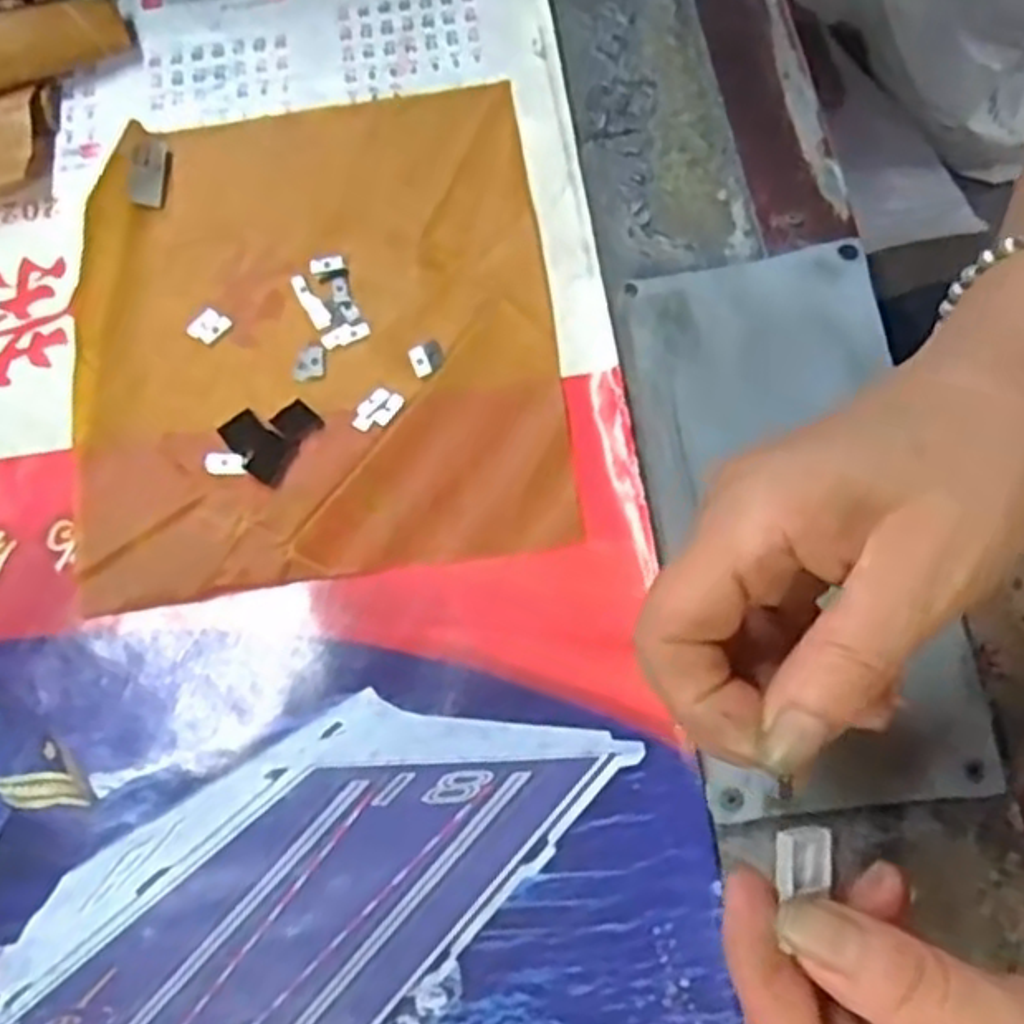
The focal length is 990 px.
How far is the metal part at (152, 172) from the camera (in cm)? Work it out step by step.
Opposite edges: (152, 136), (144, 209)
True size ~ 2.9 cm
Size in pixels = sqrt((152 - 144)**2 + (209 - 136)**2) = 73 px
Distance from the camera = focal length * true size / size in pixels = 990 * 2.9 / 73 = 39.3 cm
